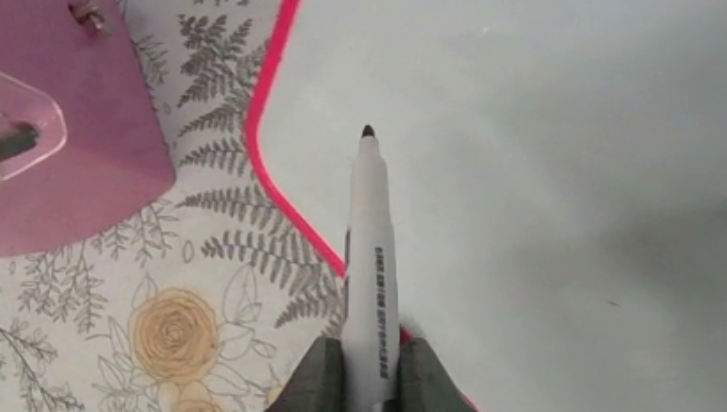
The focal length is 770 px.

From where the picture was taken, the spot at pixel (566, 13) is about 16.7cm away.
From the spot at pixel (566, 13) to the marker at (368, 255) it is 7.0cm.
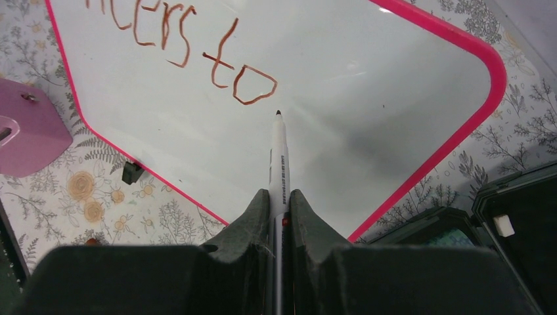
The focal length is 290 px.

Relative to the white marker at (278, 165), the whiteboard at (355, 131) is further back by 4.7cm.
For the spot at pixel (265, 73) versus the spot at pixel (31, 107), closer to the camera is the spot at pixel (265, 73).
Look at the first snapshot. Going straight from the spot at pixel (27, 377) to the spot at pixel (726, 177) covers 29.3cm.
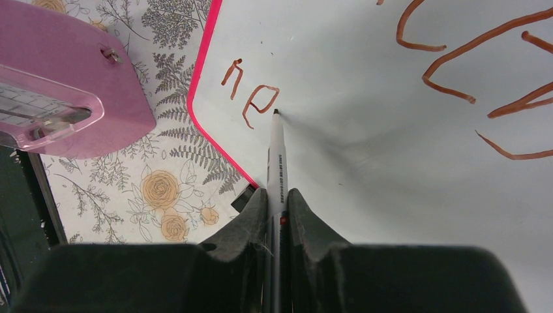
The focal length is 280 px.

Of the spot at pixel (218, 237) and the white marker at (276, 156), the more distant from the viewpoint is the white marker at (276, 156).
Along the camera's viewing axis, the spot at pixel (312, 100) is 16.4cm out.
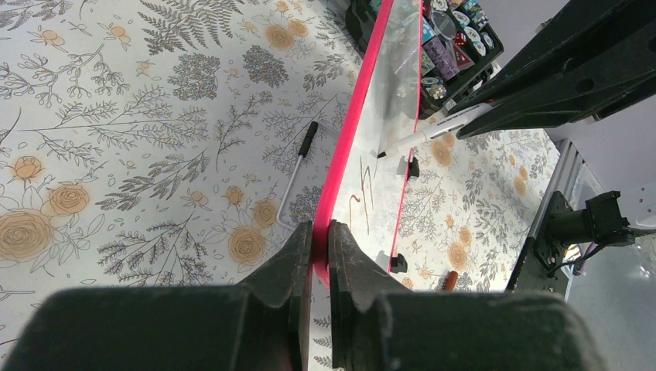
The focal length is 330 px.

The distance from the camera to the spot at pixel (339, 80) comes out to 48.9cm.
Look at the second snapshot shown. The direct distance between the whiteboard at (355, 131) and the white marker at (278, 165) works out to 7.3cm.
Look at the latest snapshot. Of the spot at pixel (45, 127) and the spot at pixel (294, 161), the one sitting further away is the spot at pixel (294, 161).
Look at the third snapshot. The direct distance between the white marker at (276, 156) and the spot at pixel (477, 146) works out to 9.2cm.
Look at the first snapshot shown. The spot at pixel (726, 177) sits 15.9cm from the camera.
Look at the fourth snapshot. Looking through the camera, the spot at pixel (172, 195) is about 32.5cm away.
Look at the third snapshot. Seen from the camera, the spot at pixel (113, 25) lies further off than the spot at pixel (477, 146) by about 16.2cm.
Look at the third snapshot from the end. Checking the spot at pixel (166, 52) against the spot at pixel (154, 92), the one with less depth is the spot at pixel (166, 52).
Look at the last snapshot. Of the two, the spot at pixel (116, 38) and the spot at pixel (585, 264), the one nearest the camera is the spot at pixel (116, 38).
